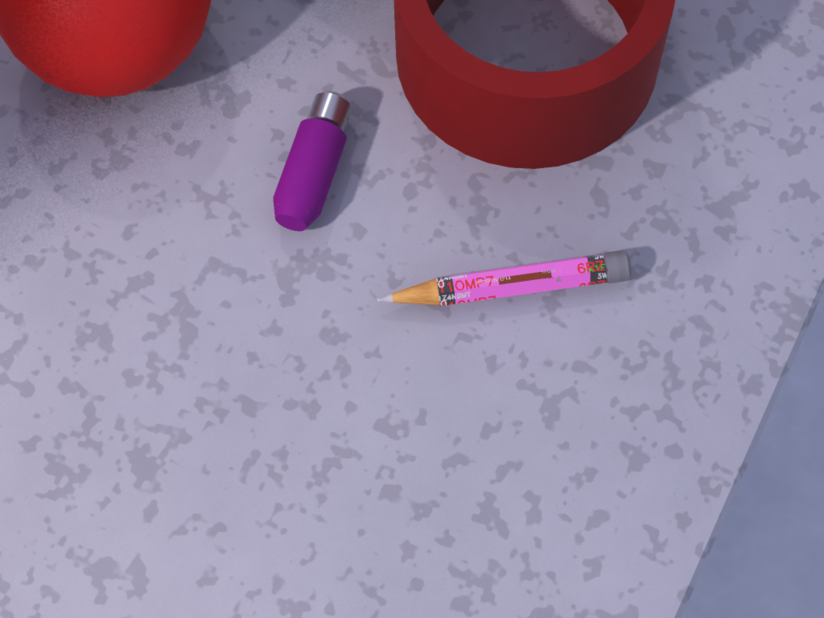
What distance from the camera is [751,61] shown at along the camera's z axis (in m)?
0.574

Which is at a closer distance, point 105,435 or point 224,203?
point 105,435

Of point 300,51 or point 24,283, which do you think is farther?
point 300,51

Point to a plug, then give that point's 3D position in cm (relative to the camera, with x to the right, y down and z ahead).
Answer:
[312, 162], at (-3.4, -5.0, 54.0)

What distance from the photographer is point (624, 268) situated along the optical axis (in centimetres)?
53.1

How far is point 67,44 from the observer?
520 mm

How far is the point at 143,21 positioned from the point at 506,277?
0.147m

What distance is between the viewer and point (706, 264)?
1.778ft

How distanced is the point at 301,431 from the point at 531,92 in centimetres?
13.4

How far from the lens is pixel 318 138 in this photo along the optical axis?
54.4 cm

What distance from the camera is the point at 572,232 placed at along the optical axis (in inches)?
21.56

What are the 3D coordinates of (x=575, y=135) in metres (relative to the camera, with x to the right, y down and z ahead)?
(0.056, -0.059, 0.541)

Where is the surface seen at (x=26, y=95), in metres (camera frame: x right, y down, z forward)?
(-0.140, -0.077, 0.572)

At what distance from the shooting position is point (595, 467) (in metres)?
0.514

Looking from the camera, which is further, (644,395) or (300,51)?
(300,51)

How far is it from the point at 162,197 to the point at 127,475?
102 mm

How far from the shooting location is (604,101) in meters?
0.527

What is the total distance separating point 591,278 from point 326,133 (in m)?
0.104
